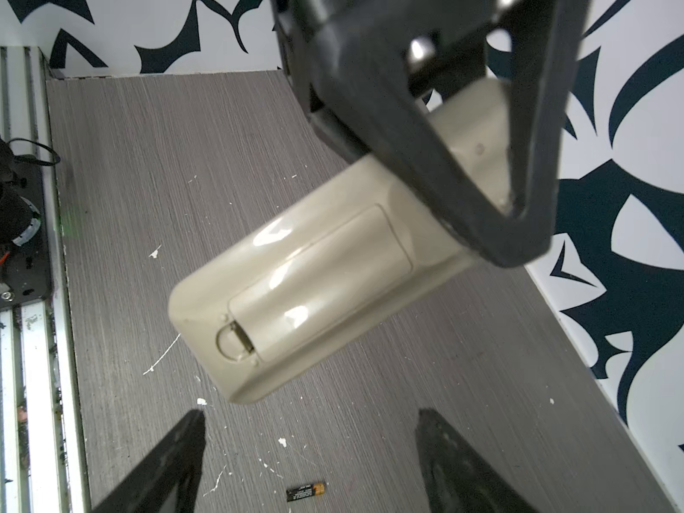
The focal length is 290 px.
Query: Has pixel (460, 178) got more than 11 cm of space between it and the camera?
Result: No.
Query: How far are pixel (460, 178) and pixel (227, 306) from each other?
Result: About 7.6 cm.
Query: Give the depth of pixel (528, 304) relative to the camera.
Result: About 54.5 cm.
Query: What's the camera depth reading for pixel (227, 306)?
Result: About 8.9 cm.
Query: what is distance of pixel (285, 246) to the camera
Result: About 9.0 cm.
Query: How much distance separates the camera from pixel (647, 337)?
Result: About 48.7 cm.
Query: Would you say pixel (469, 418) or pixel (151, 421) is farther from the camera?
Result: Pixel (469, 418).
